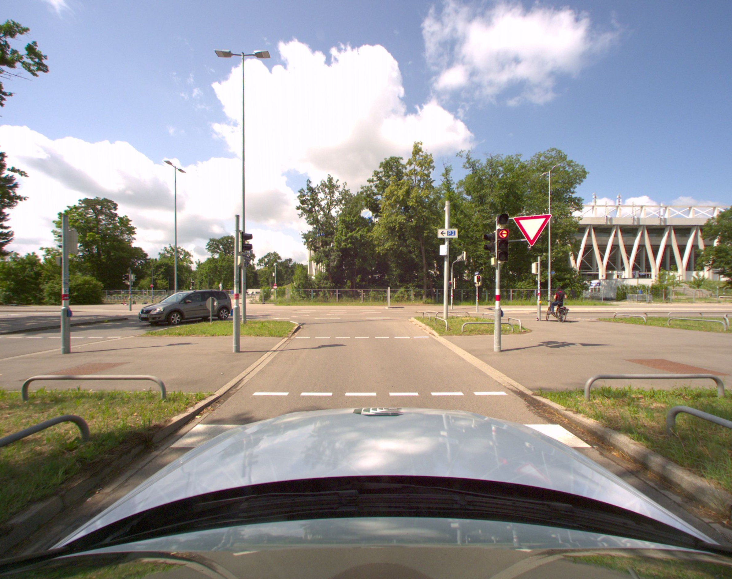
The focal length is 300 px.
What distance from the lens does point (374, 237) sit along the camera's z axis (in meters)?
42.3

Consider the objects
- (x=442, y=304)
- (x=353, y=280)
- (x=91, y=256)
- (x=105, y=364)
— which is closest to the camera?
(x=105, y=364)

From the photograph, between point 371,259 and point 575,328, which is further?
point 371,259

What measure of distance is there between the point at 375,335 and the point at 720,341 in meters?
10.4

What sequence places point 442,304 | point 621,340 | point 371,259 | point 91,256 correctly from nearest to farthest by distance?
1. point 621,340
2. point 442,304
3. point 371,259
4. point 91,256

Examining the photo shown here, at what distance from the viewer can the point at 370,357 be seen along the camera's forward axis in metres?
7.38

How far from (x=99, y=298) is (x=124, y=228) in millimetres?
30893

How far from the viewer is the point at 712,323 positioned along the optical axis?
12734mm

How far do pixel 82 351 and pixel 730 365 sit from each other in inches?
584

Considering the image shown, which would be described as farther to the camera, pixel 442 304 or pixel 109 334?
pixel 442 304

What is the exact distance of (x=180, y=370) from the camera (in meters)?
5.90

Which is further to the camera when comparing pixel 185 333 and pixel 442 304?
pixel 442 304

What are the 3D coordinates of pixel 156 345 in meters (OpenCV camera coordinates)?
(-5.93, 1.58, 8.57)

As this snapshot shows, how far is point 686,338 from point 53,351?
1829 cm

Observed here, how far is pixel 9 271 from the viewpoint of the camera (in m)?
39.5

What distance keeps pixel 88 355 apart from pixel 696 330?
788 inches

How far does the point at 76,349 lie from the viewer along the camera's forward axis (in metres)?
8.27

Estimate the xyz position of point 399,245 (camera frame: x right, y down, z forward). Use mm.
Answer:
(4320, -5452, 37327)

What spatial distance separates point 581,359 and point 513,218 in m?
3.62

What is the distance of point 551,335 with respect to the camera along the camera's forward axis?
983cm

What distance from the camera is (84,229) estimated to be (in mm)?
62350

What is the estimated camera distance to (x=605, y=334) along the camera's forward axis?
9994mm

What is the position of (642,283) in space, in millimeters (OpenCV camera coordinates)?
(47486, -990, 49609)
